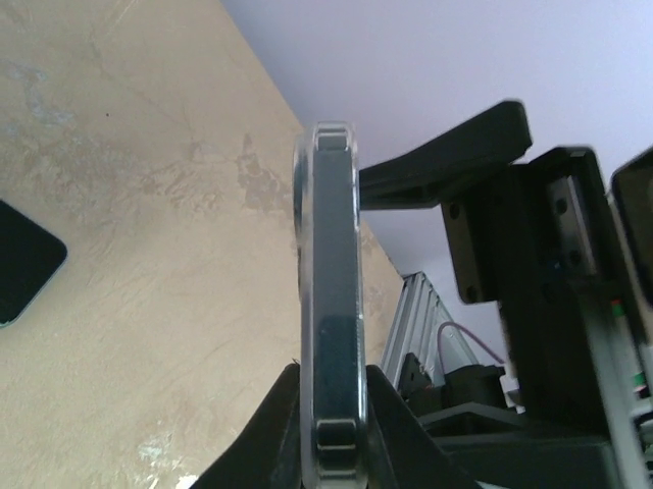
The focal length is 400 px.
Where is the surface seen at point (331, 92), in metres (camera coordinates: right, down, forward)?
(0.005, -0.264, 0.684)

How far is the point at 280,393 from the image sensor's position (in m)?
0.075

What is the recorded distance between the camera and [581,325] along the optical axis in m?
0.128

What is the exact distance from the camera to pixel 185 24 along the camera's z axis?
0.506m

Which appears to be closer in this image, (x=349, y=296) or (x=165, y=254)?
(x=349, y=296)

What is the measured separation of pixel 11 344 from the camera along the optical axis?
23.7cm

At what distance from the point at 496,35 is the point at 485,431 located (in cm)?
59.9

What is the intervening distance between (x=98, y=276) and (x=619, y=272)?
31.4 cm

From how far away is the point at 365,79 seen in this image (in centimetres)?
65.9

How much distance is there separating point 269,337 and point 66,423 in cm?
19.6

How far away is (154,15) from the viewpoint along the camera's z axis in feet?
1.519

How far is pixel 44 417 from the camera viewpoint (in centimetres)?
23.6

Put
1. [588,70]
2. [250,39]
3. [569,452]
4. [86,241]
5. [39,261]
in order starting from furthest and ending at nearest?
[250,39], [588,70], [86,241], [39,261], [569,452]

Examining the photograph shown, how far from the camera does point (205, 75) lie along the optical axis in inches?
19.55

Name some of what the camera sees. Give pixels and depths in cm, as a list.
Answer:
- phone case (334,138): 7.6 cm
- table (134,256): 32.4 cm

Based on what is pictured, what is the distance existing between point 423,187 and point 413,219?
589 mm

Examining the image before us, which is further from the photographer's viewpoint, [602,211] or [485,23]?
[485,23]

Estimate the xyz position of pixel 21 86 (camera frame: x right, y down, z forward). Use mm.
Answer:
(-236, -123, 304)
